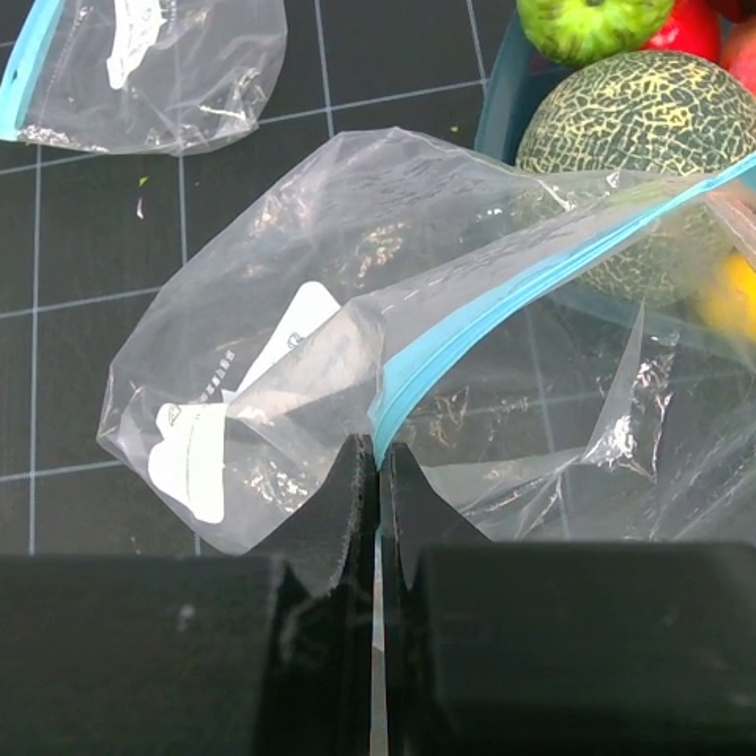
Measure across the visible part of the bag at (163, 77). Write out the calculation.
Physical size ≈ 17.2 cm
Edge pixels: (3, 77), (277, 77)
Apparent size = 277 - 3 = 274 px
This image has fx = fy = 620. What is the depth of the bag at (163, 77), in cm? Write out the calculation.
Distance = focal length * physical size / apparent size = 620 * 17.2 / 274 = 38.9 cm
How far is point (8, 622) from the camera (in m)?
0.032
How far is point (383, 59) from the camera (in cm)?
41.4
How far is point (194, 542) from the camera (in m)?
0.356
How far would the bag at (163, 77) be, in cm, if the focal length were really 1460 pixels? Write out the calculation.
Distance = focal length * physical size / apparent size = 1460 * 17.2 / 274 = 91.6 cm
